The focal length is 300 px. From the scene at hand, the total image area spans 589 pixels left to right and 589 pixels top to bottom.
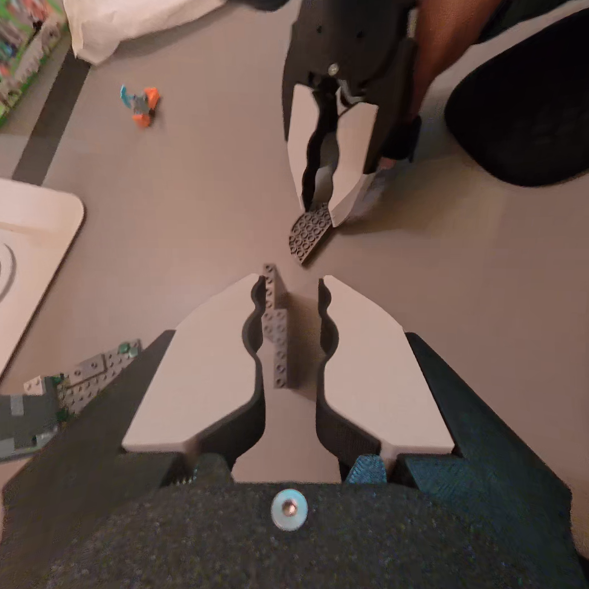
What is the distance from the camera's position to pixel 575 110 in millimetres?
241

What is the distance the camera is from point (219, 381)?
0.247 ft

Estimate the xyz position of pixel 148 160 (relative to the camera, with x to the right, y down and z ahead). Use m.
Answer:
(-0.157, -0.143, 0.329)

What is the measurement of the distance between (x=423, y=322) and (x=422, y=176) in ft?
0.430

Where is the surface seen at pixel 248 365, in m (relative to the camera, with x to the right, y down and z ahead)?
(-0.012, 0.019, 0.080)

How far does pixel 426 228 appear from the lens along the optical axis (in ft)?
0.836

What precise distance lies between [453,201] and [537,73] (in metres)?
0.127

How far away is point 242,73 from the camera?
1.127 feet

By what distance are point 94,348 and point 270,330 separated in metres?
0.190

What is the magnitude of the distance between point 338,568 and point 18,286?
386 millimetres

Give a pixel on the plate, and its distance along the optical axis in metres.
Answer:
[311, 230], 0.265 metres

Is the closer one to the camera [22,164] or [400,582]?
[400,582]

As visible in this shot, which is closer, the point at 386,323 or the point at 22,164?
the point at 386,323

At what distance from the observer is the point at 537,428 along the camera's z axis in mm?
200

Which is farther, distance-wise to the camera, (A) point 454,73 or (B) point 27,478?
(A) point 454,73

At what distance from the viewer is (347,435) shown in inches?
2.67

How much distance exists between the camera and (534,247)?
0.771 feet

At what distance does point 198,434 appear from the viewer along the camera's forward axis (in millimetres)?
63

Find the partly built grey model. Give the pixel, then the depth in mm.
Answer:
(11, 420), 218 mm
